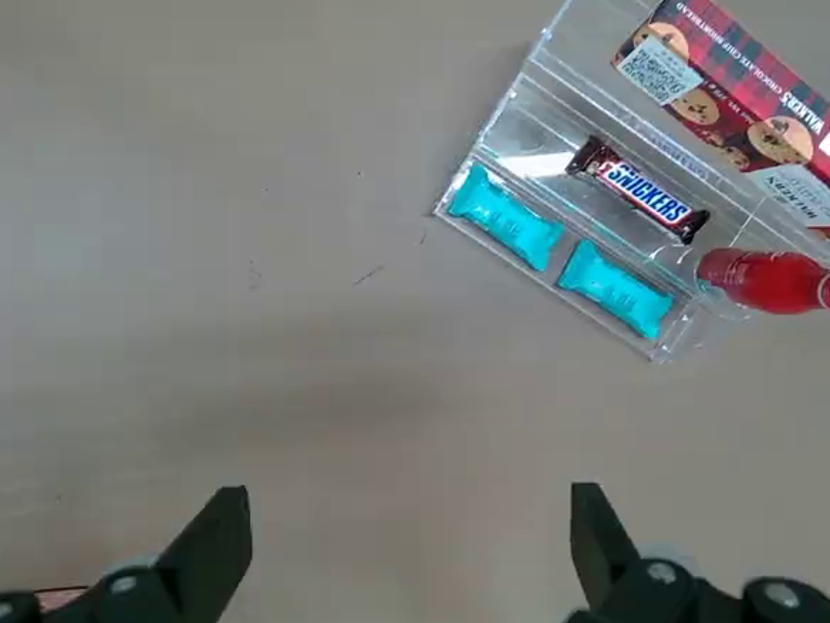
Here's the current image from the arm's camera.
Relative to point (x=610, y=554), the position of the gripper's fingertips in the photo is higher.
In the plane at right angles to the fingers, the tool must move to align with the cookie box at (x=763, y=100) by 23 centimeters right and 16 centimeters up.
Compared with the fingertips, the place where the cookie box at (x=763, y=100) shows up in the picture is higher.
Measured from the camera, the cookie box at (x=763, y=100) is 38 centimeters away.
